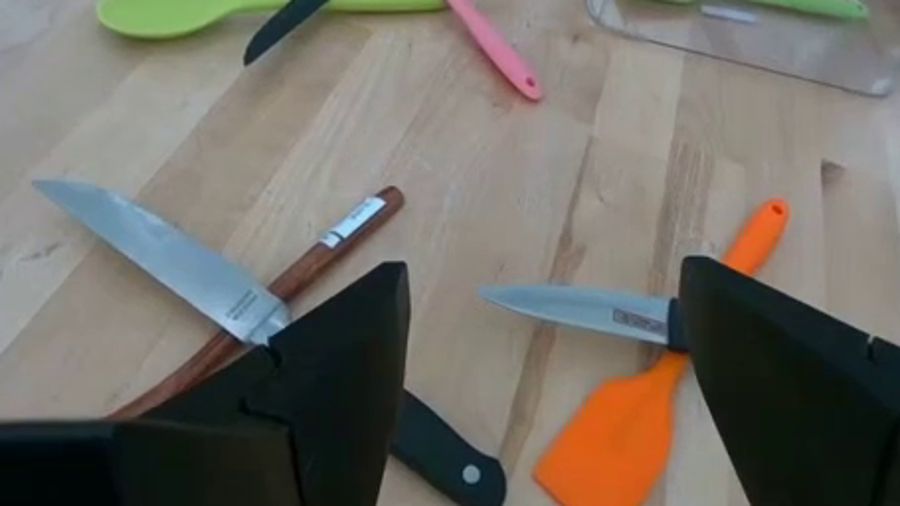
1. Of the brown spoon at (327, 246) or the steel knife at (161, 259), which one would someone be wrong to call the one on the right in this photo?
the steel knife
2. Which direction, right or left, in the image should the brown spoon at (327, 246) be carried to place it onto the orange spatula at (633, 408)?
right
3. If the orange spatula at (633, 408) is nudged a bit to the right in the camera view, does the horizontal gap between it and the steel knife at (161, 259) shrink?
no
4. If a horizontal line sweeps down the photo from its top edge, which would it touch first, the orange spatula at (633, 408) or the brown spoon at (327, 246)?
the brown spoon
